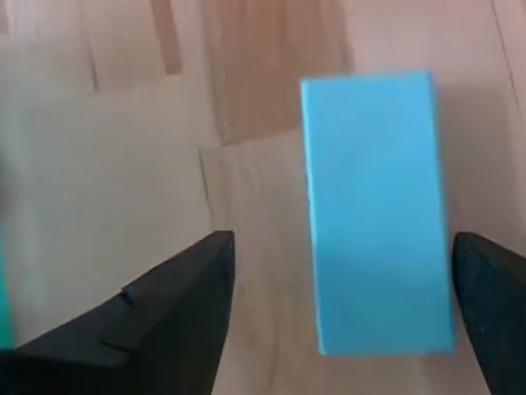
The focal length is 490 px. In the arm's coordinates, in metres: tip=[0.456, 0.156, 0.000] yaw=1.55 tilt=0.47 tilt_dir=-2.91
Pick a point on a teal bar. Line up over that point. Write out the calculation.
Teal bar: pixel (379, 211)
Where the gripper would land: (352, 257)
Offset right in the image ≈ 0.006 m
Offset up in the image ≈ 0.010 m
Image right, in the arm's axes = (cos(yaw), sin(yaw)) = (cos(1.55), sin(1.55)) = (0.021, 1.000)
Image up, in the arm's axes = (-sin(yaw), cos(yaw)) = (-1.000, 0.021)
Move = offset right × image right + offset up × image up = 0.006 × (0.021, 1.000) + 0.010 × (-1.000, 0.021) = (-0.010, 0.006) m
Target = tip + move = (0.456, 0.156) + (-0.010, 0.006) = (0.446, 0.162) m
Distance to move = √((-0.010)² + 0.006²) = 0.012 m
Already lined up (within 0.02 m)? 0.012 < 0.02, so yes
